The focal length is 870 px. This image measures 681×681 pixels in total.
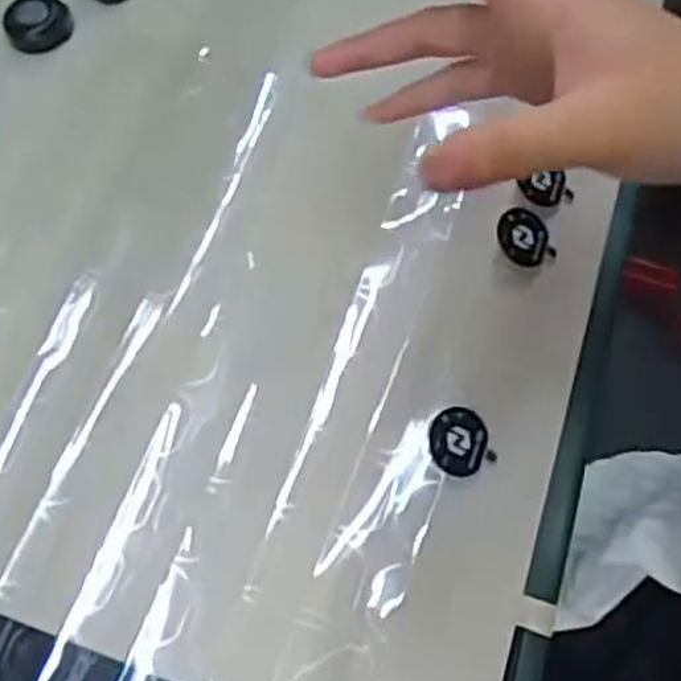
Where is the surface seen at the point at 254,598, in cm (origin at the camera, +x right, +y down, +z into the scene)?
(-2.9, 8.7, 30.9)

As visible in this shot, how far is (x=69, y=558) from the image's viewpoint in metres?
0.320

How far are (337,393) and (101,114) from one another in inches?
6.78

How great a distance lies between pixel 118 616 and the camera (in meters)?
0.310

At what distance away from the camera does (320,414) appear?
0.328 meters

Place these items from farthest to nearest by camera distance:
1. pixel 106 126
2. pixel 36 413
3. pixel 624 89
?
pixel 106 126, pixel 36 413, pixel 624 89

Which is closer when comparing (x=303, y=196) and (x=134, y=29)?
(x=303, y=196)

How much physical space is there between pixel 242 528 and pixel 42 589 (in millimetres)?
72

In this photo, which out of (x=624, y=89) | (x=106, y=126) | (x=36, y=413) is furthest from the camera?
(x=106, y=126)

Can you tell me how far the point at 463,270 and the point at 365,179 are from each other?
0.054m

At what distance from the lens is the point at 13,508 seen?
0.324 m

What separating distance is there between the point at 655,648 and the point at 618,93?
28.8 cm

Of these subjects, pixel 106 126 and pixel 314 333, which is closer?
pixel 314 333

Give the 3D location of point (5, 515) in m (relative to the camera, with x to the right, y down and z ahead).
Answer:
(-0.120, 0.062, 0.322)

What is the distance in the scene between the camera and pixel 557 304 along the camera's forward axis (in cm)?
35.7

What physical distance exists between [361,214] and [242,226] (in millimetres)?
51

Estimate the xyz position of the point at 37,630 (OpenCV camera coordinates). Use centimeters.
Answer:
(-10.3, 9.8, 31.1)

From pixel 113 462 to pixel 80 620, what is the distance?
5.5 centimetres

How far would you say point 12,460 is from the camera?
1.076 feet

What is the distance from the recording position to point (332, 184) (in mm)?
352

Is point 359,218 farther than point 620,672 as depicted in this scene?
No

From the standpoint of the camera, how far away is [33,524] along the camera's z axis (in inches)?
12.73

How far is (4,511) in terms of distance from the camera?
0.323 metres
